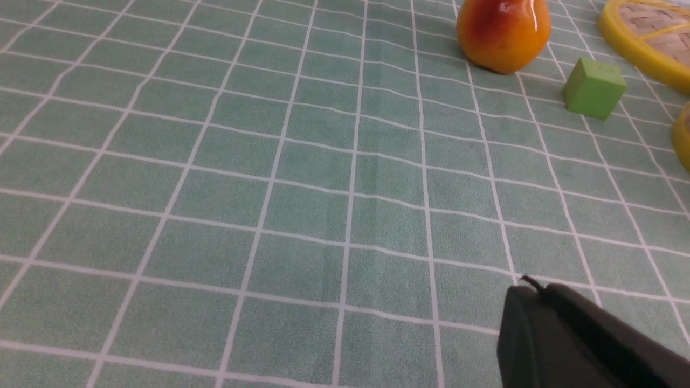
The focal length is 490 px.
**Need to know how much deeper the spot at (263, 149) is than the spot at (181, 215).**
48 mm

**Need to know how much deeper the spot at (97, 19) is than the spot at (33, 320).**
166 mm

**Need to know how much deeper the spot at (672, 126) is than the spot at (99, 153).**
156 mm

